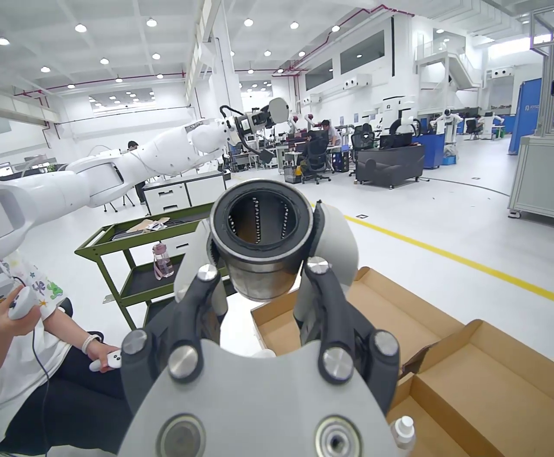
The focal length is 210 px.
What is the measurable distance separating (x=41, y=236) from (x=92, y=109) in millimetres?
4689

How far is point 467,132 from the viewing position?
493.8 cm

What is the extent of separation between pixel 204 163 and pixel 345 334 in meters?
0.623

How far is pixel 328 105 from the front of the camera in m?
6.706

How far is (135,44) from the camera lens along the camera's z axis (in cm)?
462.1

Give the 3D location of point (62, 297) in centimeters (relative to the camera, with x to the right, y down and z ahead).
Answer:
(-80.1, 30.5, 75.6)

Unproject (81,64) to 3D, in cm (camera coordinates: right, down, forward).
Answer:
(-475.0, -393.2, 483.7)

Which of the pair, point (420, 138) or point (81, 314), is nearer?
point (81, 314)

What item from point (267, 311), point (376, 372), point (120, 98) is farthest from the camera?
point (120, 98)

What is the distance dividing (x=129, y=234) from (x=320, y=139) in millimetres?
4327

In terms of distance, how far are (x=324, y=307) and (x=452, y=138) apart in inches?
228.23

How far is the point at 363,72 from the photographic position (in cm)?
592.9

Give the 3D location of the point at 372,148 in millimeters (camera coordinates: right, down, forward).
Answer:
(1988, -1371, 3908)

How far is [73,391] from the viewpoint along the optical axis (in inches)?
22.19

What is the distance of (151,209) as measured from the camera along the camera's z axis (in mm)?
1805

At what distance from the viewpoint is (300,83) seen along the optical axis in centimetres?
684.2

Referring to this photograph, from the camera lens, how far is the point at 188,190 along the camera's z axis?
1895 millimetres

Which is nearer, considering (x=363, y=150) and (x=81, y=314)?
(x=81, y=314)

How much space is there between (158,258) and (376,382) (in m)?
1.418

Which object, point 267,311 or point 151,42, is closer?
point 267,311

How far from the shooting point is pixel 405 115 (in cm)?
312.7

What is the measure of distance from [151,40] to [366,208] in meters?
6.046

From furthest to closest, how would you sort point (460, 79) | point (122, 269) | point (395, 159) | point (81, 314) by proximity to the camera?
point (460, 79)
point (395, 159)
point (122, 269)
point (81, 314)
